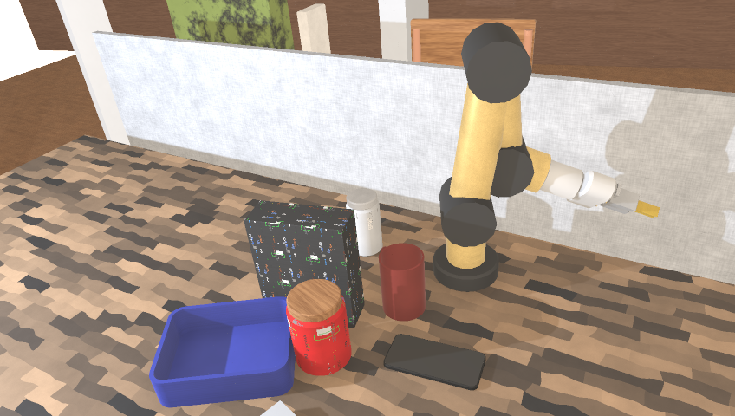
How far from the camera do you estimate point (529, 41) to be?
6.012 feet

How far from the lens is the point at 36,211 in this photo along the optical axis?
131.9 cm

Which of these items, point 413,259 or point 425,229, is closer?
point 413,259

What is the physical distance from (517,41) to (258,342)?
0.600 meters

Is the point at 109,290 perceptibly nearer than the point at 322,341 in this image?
No

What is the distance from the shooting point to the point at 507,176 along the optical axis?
87.7cm

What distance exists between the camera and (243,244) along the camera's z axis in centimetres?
113.5

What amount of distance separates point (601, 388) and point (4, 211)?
134.2cm

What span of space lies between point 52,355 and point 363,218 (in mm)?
567

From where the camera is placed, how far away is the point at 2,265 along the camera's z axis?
1141mm

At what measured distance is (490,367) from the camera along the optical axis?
0.821 m

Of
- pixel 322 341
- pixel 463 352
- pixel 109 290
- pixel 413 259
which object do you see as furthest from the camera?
pixel 109 290

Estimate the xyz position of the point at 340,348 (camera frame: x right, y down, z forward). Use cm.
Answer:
(-4.0, 20.6, 81.3)

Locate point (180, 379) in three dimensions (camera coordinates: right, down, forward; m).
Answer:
(-0.263, 0.241, 0.781)

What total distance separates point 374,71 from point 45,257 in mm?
800

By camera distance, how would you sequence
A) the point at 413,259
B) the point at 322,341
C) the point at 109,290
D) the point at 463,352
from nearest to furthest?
1. the point at 322,341
2. the point at 463,352
3. the point at 413,259
4. the point at 109,290

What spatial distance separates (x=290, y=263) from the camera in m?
0.870

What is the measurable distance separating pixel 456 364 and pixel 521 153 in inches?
13.13

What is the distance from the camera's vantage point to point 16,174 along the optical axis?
1.494 meters

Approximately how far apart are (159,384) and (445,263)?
19.49 inches

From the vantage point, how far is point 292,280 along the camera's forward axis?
89.0 cm

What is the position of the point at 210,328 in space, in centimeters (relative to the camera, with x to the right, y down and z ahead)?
(-26.4, 20.1, 93.1)

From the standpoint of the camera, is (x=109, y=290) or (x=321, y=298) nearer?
(x=321, y=298)
